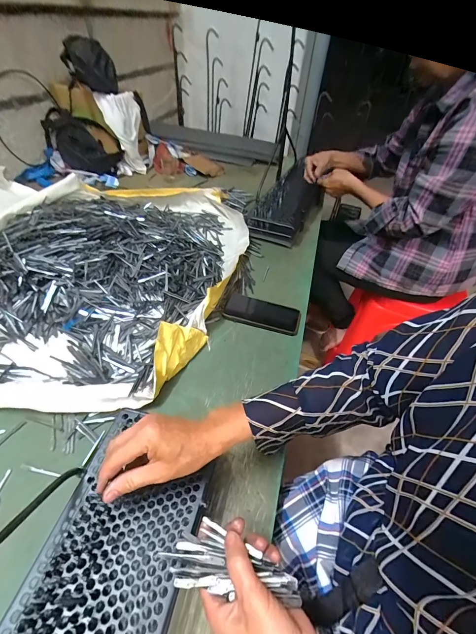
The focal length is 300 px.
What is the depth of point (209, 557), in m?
0.272
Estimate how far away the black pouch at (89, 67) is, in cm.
98.6
